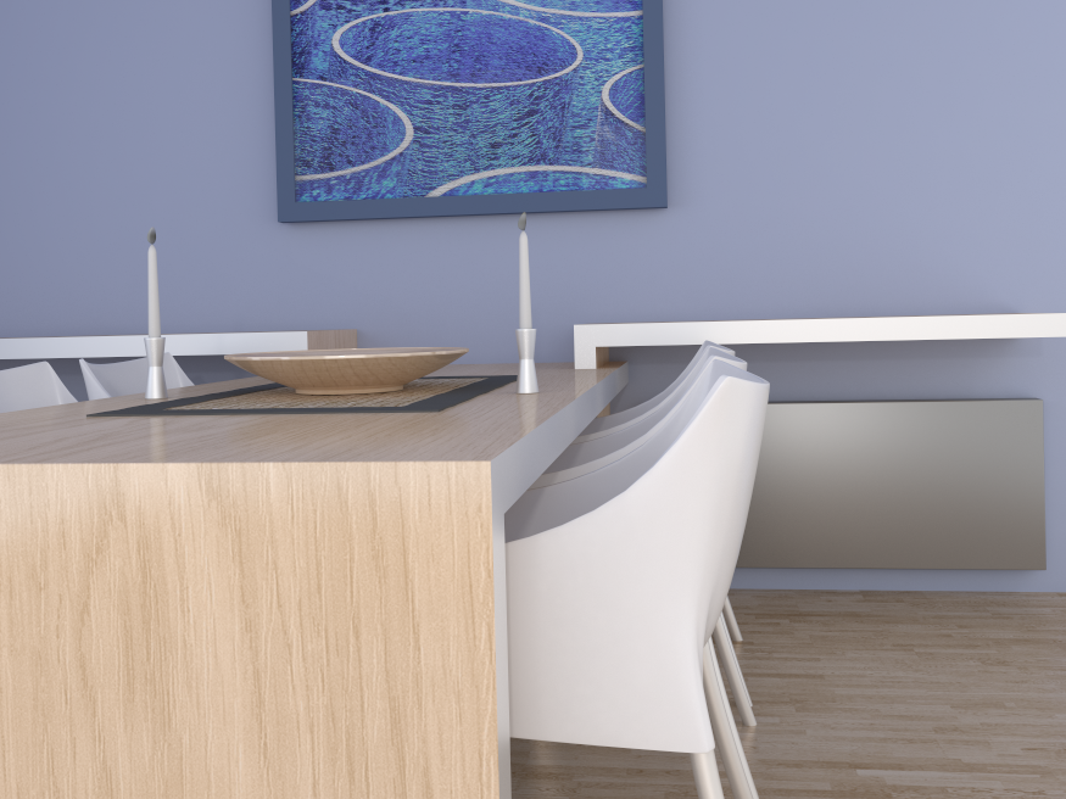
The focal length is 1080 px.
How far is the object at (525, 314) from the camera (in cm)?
207.6
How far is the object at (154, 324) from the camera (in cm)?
218.5
